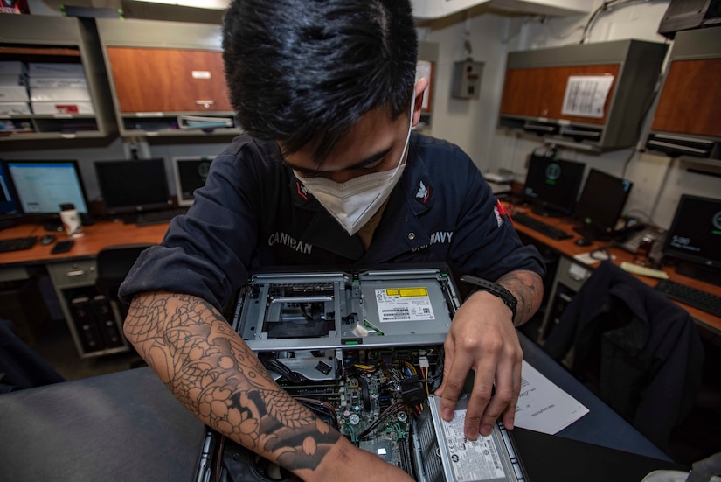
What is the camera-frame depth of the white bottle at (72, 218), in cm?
258.0
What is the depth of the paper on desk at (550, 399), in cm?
98.9
